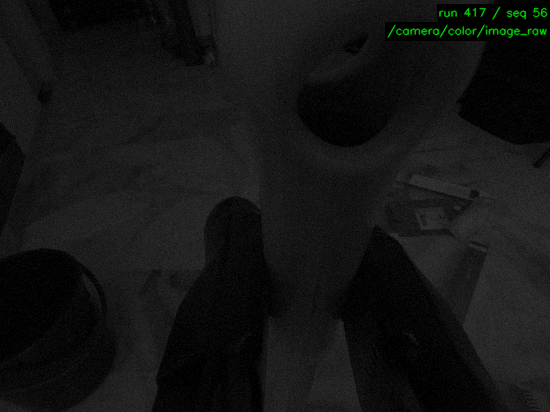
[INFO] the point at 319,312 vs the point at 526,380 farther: The point at 526,380.
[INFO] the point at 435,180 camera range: 1185 mm.
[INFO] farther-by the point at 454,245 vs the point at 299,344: 914 mm.
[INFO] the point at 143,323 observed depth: 914 mm.
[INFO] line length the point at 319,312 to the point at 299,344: 20 mm.
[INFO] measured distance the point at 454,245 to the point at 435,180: 269 mm.
